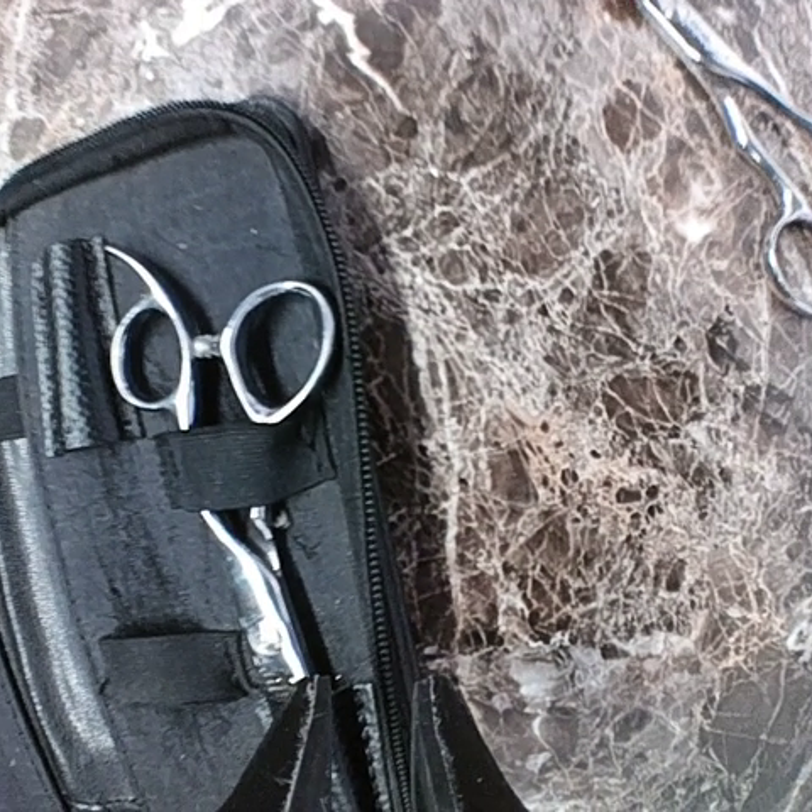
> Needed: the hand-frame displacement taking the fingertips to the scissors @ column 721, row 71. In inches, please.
3.4 right, 4.5 up, 2.8 forward
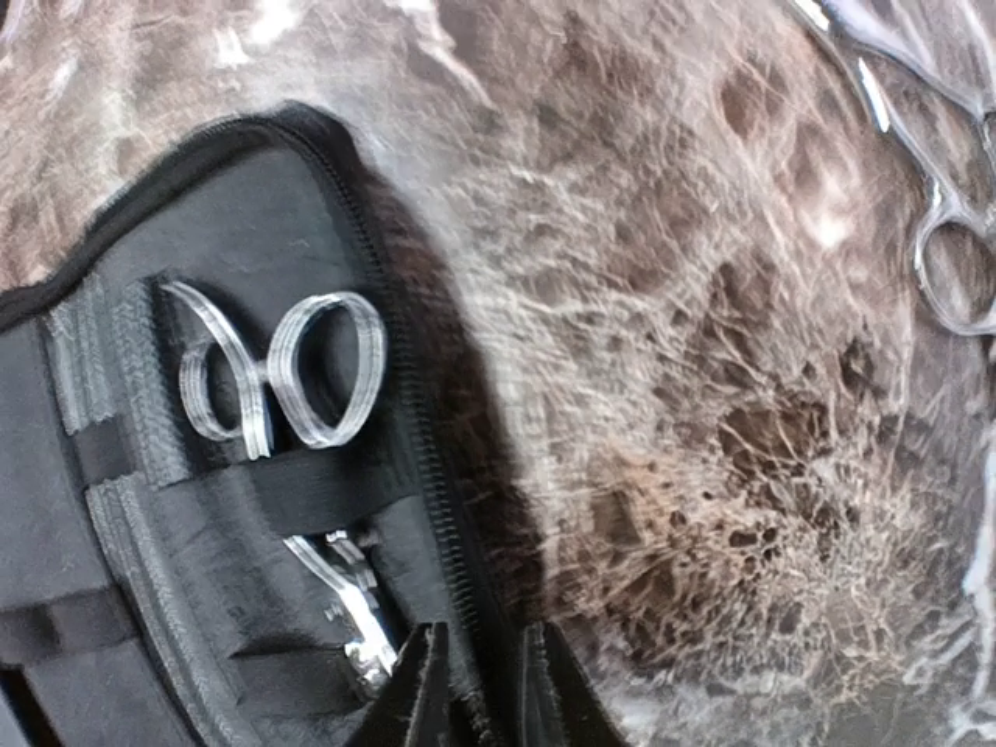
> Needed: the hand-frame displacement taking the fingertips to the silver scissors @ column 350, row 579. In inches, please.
1.1 left, 0.2 up, 0.5 forward
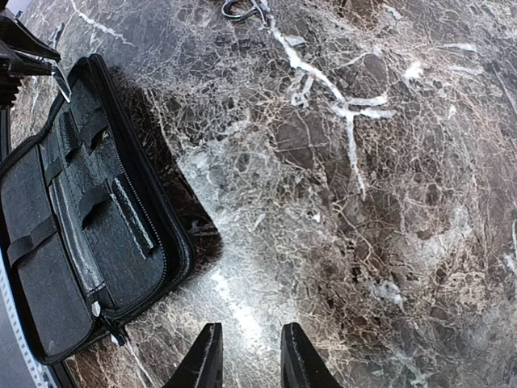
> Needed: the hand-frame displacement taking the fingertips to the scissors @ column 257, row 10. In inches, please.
0.1 right, 5.2 up, 5.7 forward
